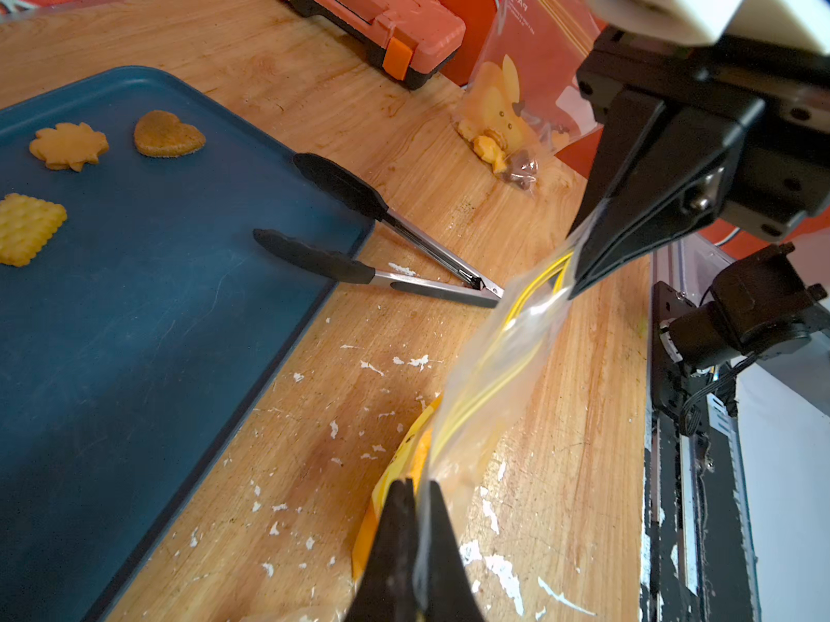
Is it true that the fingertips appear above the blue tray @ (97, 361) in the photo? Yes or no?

No.

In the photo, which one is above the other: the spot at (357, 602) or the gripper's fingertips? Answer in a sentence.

In the photo, the gripper's fingertips are above the spot at (357, 602).

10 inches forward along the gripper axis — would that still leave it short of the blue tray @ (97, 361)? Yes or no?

No

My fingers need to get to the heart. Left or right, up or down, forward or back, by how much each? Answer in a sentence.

Shift 9 inches left, 3 inches up and 10 inches forward.

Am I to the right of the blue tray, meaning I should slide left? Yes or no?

Yes

